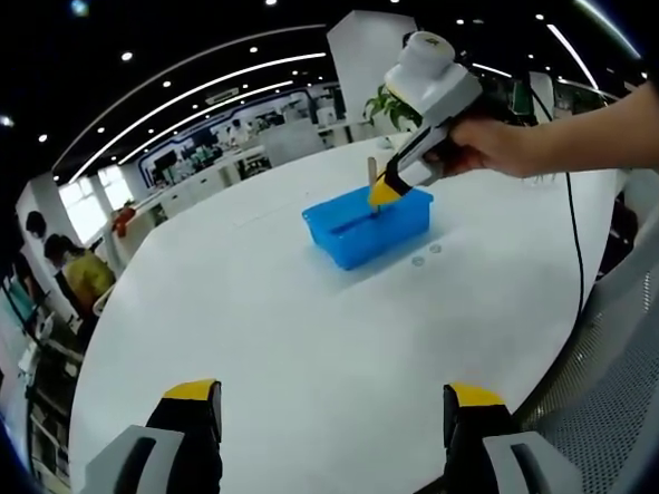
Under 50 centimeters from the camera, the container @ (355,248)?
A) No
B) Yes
B
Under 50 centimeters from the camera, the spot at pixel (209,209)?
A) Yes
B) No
B
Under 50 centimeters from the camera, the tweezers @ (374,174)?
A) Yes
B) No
A
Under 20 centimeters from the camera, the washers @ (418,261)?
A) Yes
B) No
B
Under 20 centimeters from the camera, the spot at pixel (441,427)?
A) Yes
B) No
A
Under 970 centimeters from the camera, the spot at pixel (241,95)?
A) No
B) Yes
B
